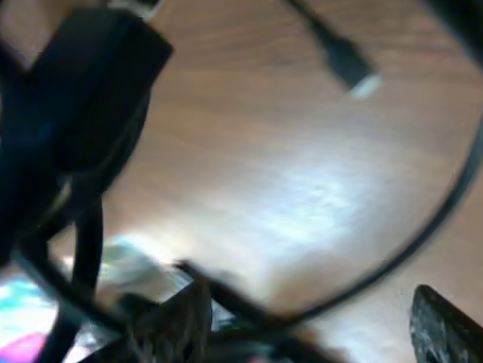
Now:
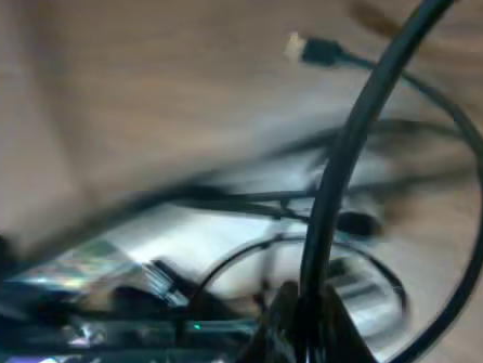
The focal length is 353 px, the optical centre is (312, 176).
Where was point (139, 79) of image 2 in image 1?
[186, 70]
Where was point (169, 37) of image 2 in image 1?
[228, 24]
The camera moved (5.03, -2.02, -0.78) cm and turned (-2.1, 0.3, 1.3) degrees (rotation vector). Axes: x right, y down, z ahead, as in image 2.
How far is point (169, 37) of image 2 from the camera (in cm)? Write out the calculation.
Match in image 1: (228, 24)
Lens distortion: small
Without the rotation = (228, 24) rotated by (2.1, -0.3, -1.3) degrees = (221, 10)
Disparity in x = 221 − 169 = 52 px
Pixels from centre = 221 − 312 = -91 px
Depth = (focal length × move right − pixels from centre × move ahead) / disparity = (353 × 5.03 − (-91) × (-0.78)) / 52 = (1775.59 − 70.98) / 52 = 1704.61 / 52 = 32.8 cm
